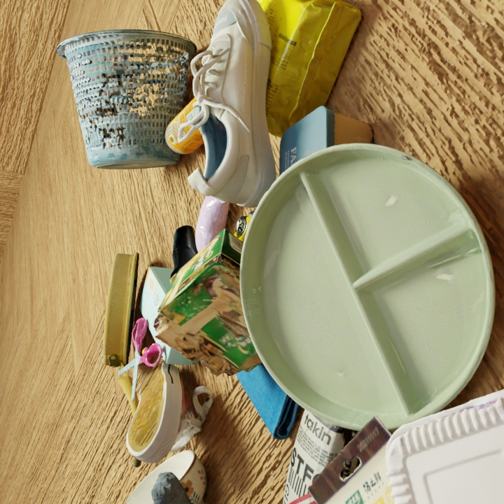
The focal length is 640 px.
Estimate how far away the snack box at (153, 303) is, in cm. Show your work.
Edge pixels: (150, 266), (175, 365)
True span across the line of sight ≈ 15.0 cm
Apparent span = sqrt((175 - 150)^2 + (365 - 266)^2) = 102 px
Distance from the camera = focal length * true span / apparent span = 640 * 15.0 / 102 = 94.1 cm
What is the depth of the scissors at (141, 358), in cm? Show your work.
Edge pixels: (143, 317), (132, 401)
True span across the line of sight ≈ 12.3 cm
Apparent span = sqrt((143 - 132)^2 + (401 - 317)^2) = 85 px
Distance from the camera = focal length * true span / apparent span = 640 * 12.3 / 85 = 92.6 cm
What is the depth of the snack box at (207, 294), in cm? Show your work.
Edge pixels: (220, 231), (220, 374)
True span across the line of sight ≈ 14.8 cm
Apparent span = 374 - 231 = 143 px
Distance from the camera = focal length * true span / apparent span = 640 * 14.8 / 143 = 66.2 cm
